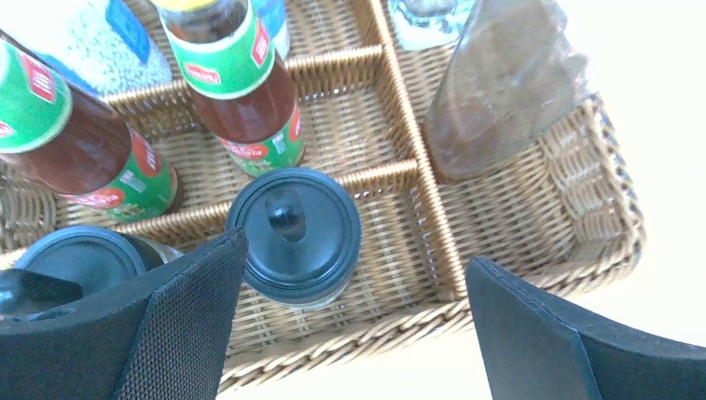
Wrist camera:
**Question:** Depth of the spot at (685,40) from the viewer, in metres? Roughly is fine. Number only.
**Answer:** 0.35

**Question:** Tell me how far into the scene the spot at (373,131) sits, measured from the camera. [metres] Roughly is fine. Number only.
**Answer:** 0.31

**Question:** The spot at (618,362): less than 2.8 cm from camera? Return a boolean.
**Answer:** false

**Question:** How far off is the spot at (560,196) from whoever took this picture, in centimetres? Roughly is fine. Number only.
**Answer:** 30

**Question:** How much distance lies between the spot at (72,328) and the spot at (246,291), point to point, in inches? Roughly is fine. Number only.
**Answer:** 9

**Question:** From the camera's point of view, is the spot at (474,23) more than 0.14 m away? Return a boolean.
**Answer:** true

